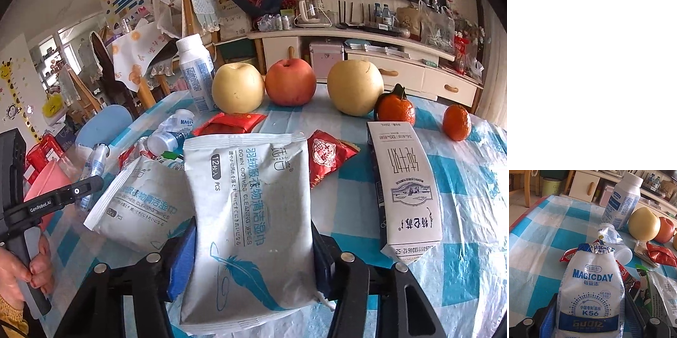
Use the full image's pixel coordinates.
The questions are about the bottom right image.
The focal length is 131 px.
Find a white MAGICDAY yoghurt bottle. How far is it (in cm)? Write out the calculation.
Location: (590, 292)
Opposite edges: (557, 294), (624, 298)
Apparent size = sqrt((624 - 557)**2 + (298 - 294)**2) = 67 px
Physical size ~ 5.4 cm
Distance = focal length * physical size / apparent size = 131 * 5.4 / 67 = 10.6 cm
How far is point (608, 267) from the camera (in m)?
0.111
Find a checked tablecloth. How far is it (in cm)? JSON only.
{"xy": [512, 284], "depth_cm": 13.5}
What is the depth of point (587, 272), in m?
0.108
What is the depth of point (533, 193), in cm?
130.6
